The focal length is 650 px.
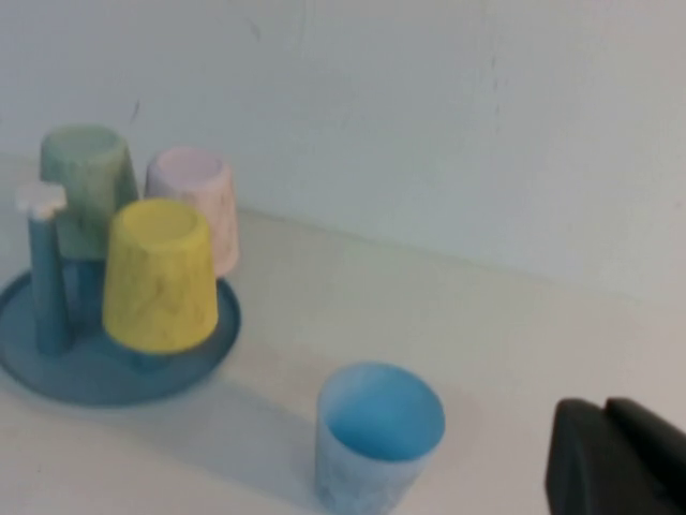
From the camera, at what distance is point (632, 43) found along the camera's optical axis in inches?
19.88

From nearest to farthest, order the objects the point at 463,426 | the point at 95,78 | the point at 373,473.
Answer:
the point at 373,473 < the point at 463,426 < the point at 95,78

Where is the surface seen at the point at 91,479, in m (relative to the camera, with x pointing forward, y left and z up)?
(0.413, 0.157, -0.131)

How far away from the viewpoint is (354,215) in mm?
653

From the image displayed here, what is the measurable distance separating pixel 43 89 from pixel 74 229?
23.2 centimetres

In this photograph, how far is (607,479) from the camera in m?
0.092

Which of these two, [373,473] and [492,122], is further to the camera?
[492,122]

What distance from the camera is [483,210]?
624mm

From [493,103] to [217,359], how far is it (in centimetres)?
31.3

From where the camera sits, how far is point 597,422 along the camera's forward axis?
0.106 metres

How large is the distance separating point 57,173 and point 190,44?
187 millimetres

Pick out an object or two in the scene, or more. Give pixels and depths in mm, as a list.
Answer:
- stand (98, 366): 481 mm

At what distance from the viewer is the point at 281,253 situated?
2.045 feet

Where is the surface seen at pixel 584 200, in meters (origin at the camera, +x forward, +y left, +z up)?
(0.598, -0.223, 0.065)

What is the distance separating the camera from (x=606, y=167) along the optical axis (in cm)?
57.4

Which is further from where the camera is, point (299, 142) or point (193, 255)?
point (299, 142)

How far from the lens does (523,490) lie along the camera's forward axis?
461 millimetres

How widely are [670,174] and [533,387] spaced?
22.1cm
